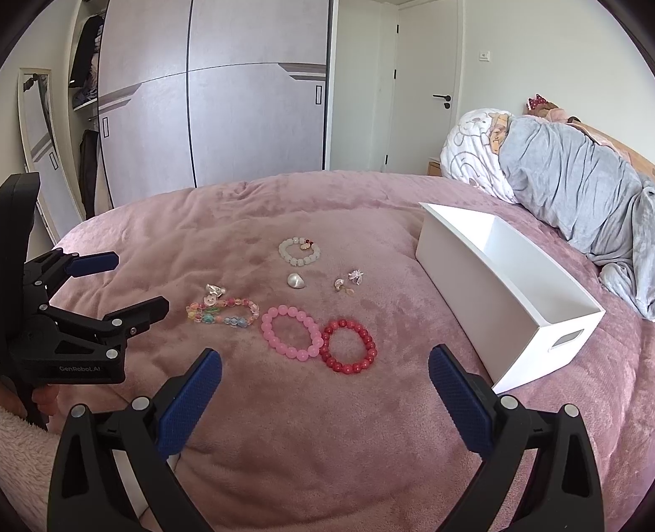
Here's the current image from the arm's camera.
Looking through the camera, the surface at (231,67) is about 1.15 metres away.
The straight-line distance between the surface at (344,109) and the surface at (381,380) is 2.46 metres.
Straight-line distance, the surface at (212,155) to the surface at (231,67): 0.61 metres.
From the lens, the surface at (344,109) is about 2.11 metres away.
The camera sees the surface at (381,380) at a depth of 0.23 metres.
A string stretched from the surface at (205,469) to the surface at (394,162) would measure 2.69 metres.
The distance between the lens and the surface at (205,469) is 0.14 metres.
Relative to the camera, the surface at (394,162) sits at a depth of 2.41 metres.
